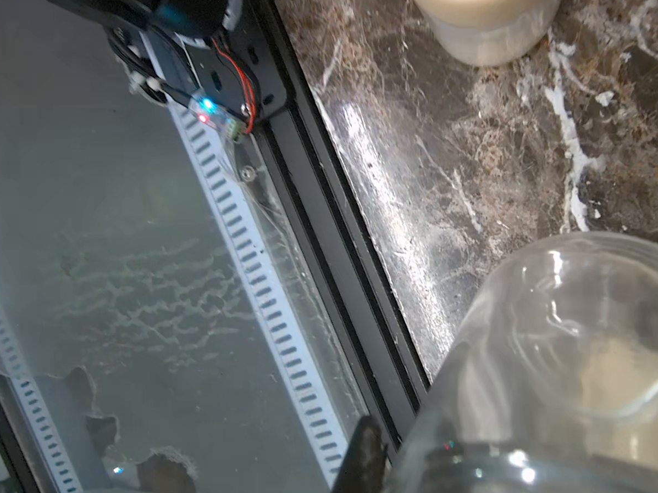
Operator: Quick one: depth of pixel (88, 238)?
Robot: 44.1 centimeters.
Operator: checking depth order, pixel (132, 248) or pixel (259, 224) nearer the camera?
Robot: Pixel (259, 224).
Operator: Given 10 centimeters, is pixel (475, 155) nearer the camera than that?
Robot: No.
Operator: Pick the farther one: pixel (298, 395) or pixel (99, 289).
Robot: Pixel (99, 289).
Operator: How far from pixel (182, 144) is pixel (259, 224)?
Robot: 10.1 centimeters.
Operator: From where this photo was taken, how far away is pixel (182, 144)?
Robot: 36.3 centimeters.
